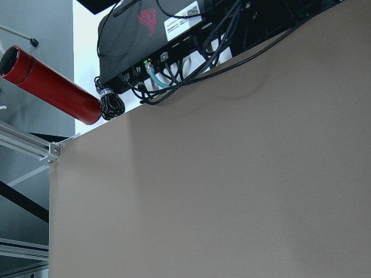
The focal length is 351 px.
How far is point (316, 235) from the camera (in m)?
0.419
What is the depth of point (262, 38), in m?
0.554
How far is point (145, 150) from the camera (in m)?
0.664
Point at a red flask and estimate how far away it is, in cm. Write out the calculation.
Position in the image: (50, 84)
Edges: (2, 57), (98, 120)
Size in pixels = sqrt((98 - 2)^2 + (120 - 57)^2) = 115 px
Physical size ≈ 24.2 cm
Depth = focal length * physical size / size in pixels = 351 * 24.2 / 115 = 73.9 cm
